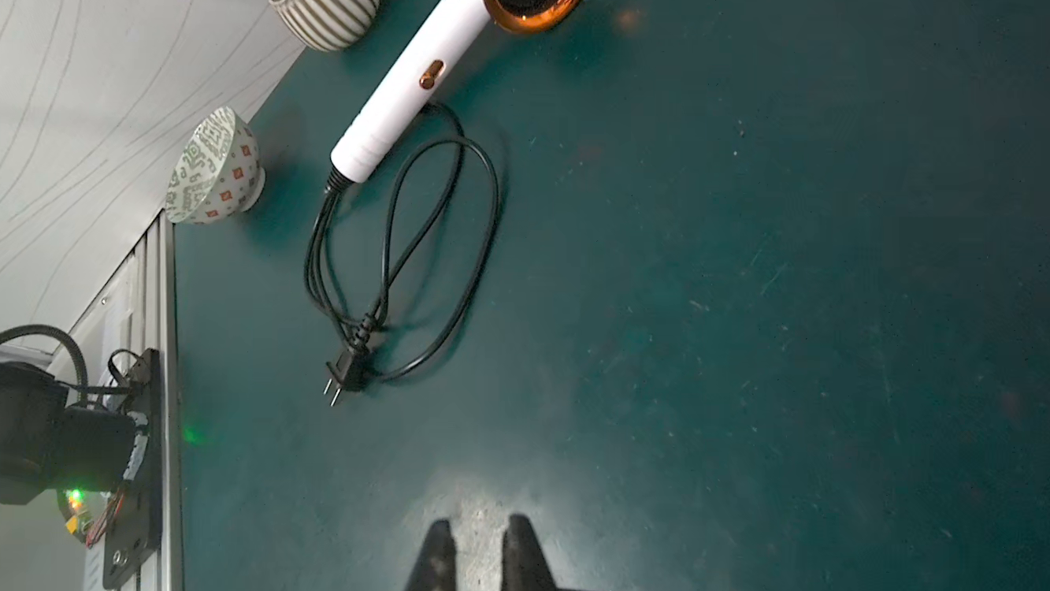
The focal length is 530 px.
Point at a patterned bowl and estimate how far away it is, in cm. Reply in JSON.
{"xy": [226, 190], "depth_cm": 50.8}
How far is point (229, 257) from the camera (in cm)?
55.3
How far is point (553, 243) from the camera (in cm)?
30.5
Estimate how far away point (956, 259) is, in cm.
19.3
